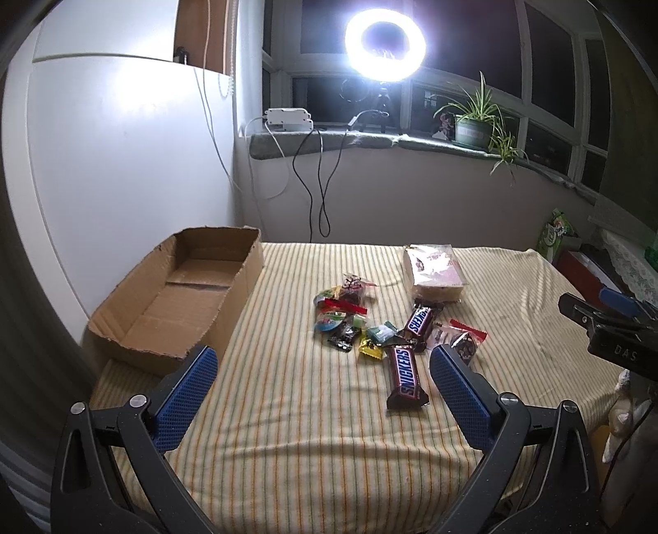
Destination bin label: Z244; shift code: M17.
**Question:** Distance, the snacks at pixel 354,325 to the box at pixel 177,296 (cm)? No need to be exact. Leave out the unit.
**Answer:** 26

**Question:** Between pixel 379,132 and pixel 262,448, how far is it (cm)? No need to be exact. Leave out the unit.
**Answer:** 84

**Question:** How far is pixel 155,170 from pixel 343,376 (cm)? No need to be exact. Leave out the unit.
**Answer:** 42

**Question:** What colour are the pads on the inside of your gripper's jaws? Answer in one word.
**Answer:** Blue

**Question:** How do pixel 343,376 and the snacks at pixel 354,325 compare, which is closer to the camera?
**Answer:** pixel 343,376

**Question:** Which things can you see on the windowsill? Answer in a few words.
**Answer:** A potted plant, a ring light, a white device and cables.

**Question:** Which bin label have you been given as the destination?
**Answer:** The destination bin label is Z244.

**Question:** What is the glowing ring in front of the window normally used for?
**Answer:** It is normally used to give even lighting for photos or videos.

